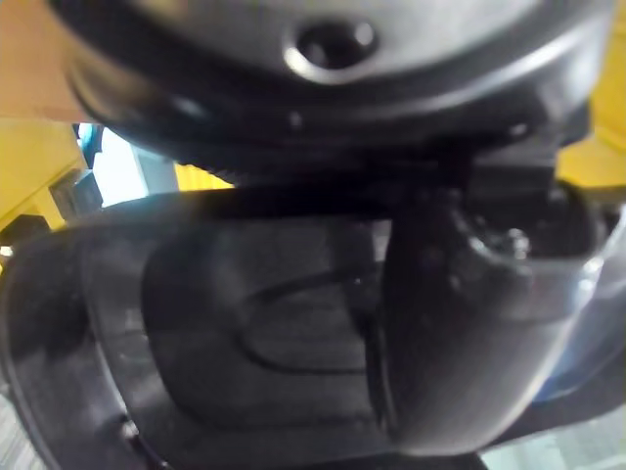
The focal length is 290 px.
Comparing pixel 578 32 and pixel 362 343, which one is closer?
pixel 578 32

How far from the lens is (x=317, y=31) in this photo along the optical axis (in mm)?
41

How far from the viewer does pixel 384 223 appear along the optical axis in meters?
0.086

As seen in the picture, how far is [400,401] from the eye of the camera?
0.073 metres

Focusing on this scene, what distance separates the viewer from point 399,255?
6.3 centimetres

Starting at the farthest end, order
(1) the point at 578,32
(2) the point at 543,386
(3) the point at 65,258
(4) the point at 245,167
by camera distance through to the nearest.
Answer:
1. (2) the point at 543,386
2. (3) the point at 65,258
3. (4) the point at 245,167
4. (1) the point at 578,32

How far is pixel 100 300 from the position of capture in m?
0.098

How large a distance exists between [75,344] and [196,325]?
40mm

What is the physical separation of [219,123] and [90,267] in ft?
0.246

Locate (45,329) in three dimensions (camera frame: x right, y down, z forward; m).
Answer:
(-0.085, 0.024, 0.088)

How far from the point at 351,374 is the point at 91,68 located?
109 millimetres

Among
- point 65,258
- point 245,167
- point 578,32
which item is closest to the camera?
point 578,32

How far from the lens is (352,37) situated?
4.1cm

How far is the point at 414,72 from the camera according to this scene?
0.161ft

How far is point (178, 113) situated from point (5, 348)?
0.286 feet

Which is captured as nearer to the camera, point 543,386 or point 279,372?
point 279,372

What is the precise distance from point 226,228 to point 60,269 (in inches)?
2.01

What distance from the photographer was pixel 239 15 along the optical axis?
43 millimetres

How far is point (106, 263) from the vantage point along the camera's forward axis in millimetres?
92

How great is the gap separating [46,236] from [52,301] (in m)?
0.020

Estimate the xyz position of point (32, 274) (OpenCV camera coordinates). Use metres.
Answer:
(-0.081, 0.007, 0.080)

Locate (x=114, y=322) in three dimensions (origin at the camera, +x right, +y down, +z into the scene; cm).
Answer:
(-7.4, 2.5, 10.2)
